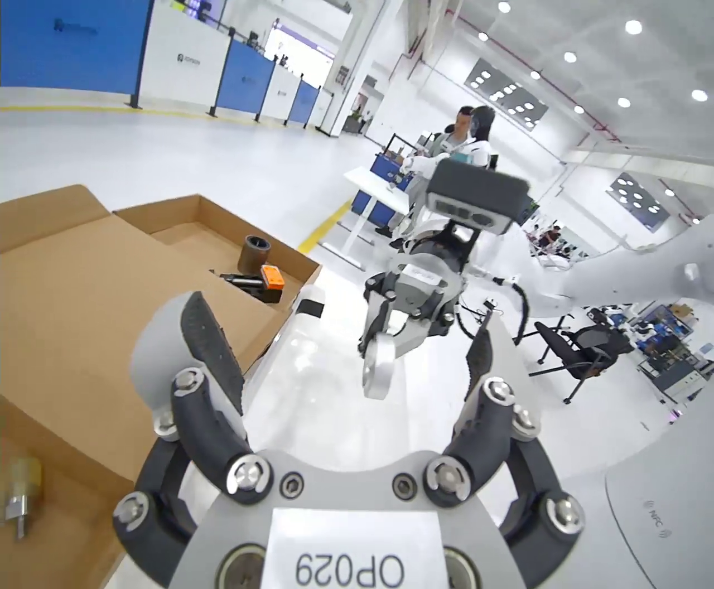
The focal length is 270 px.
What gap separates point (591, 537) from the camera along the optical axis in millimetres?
267

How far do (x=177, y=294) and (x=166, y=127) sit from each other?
3.475m

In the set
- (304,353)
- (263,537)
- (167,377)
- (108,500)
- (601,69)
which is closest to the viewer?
(263,537)

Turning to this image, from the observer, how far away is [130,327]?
0.294 metres

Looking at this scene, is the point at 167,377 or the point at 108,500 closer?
the point at 167,377

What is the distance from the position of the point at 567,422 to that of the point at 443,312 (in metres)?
2.865

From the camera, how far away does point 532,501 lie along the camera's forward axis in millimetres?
66

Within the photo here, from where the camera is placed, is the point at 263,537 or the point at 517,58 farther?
the point at 517,58

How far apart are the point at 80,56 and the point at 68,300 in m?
3.363

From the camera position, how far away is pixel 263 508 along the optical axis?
0.178 ft

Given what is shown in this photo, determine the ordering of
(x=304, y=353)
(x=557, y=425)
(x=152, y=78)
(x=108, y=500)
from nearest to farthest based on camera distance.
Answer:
1. (x=108, y=500)
2. (x=304, y=353)
3. (x=557, y=425)
4. (x=152, y=78)

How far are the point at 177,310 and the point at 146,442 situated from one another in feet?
0.646

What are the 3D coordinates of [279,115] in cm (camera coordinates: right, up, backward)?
(-130.4, 361.5, -506.5)

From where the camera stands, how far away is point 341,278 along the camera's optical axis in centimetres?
73.7

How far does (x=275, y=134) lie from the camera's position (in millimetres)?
4737

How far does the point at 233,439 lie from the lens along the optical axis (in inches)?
2.75

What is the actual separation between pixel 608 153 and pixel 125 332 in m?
8.047

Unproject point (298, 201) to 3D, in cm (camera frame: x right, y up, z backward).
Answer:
(-53.4, 111.2, -295.9)

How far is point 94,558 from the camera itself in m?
0.182

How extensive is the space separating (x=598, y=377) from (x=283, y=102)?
6.761 meters

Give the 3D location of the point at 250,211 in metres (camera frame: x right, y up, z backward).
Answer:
(-0.825, 0.773, -2.277)

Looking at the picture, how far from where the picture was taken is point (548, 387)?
2476 millimetres

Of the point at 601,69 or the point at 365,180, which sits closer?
the point at 365,180
